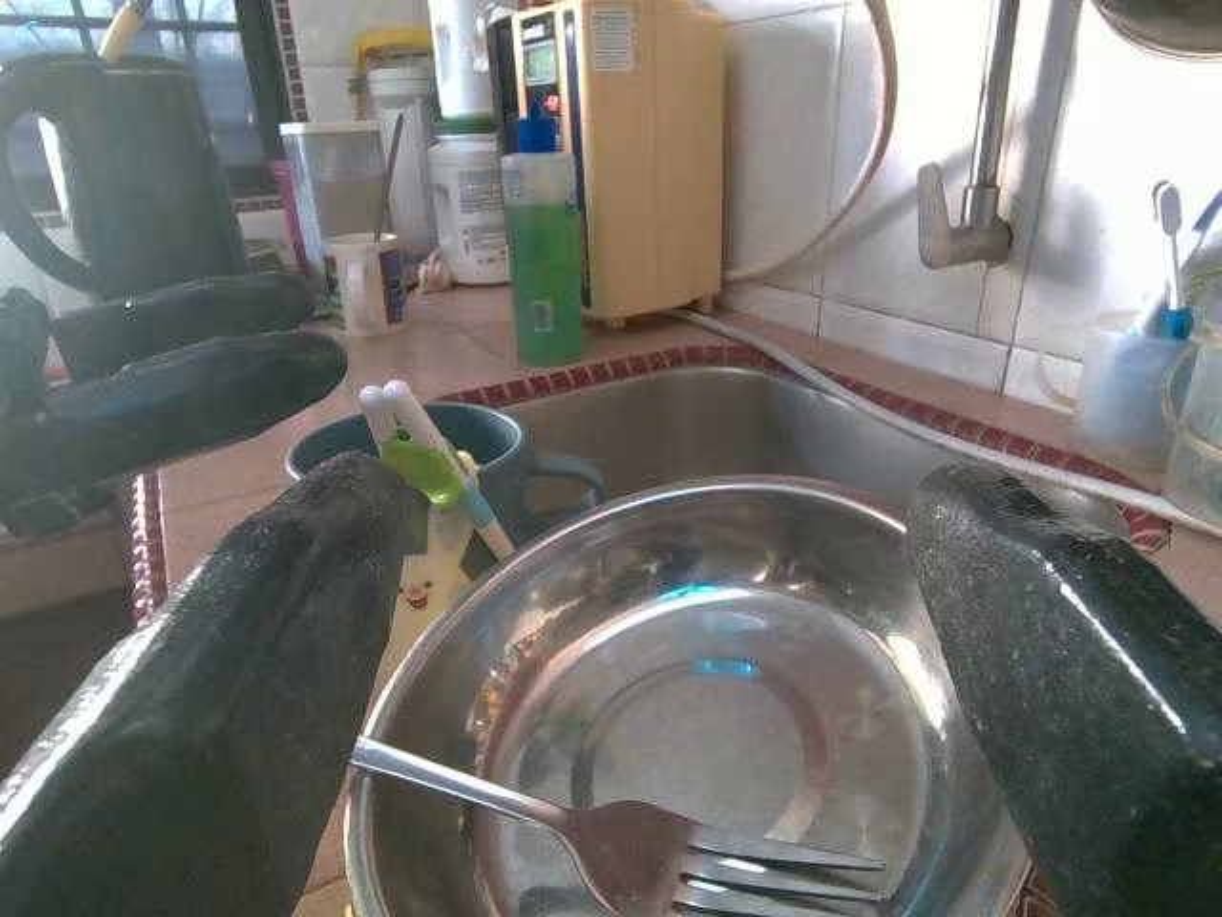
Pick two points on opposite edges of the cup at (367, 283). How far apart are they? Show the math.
Real span ≈ 7.3 cm
Edge pixels: (329, 287), (403, 280)
Apparent span = √((403 - 329)² + (287 - 280)²) = 74 px
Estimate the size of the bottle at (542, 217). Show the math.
Real span ≈ 20.4 cm
Edge pixels: (533, 111), (555, 363)
Apparent span = √((555 - 533)² + (363 - 111)²) = 253 px
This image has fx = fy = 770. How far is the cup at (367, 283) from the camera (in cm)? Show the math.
Depth = focal length · real span / apparent span = 770 · 7.3 / 74 = 76.0 cm
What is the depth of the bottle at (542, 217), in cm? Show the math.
Depth = focal length · real span / apparent span = 770 · 20.4 / 253 = 62.1 cm
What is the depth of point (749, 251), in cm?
77.9
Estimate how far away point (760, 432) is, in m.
0.679
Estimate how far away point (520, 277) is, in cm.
64.7
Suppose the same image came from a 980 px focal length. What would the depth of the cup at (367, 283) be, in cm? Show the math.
Depth = focal length · real span / apparent span = 980 · 7.3 / 74 = 96.7 cm
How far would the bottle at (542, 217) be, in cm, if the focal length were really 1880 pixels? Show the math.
Depth = focal length · real span / apparent span = 1880 · 20.4 / 253 = 151.6 cm
